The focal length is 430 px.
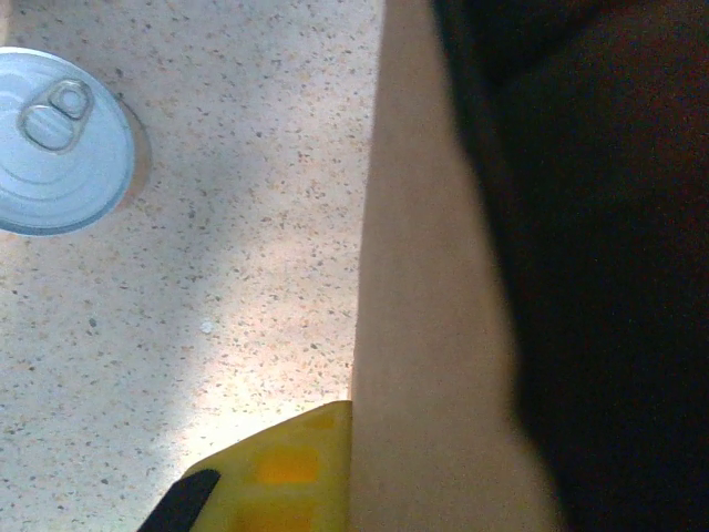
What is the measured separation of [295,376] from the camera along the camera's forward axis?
299mm

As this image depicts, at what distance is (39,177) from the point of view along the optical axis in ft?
0.586

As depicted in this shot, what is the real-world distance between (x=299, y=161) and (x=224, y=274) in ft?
0.280

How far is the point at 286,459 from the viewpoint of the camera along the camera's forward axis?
0.235 feet

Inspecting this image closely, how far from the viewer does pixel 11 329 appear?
23.8 centimetres

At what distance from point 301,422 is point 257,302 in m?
0.209

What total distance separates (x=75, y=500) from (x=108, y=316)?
121 millimetres

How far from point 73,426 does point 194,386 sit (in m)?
0.072

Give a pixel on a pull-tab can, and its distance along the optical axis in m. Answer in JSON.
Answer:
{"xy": [55, 145], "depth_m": 0.179}

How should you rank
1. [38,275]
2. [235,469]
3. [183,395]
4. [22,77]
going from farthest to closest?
1. [183,395]
2. [38,275]
3. [22,77]
4. [235,469]

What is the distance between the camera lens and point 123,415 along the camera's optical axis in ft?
0.874

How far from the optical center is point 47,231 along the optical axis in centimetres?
18.4

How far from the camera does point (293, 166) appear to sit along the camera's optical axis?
0.271 metres

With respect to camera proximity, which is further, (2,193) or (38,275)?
(38,275)

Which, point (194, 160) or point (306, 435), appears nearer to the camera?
point (306, 435)

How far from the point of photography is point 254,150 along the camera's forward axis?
262 mm

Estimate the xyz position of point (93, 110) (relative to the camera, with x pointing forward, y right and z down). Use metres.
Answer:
(0.180, -0.110, -0.065)

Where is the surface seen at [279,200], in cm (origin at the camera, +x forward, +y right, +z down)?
(27.3, -4.7, -4.1)
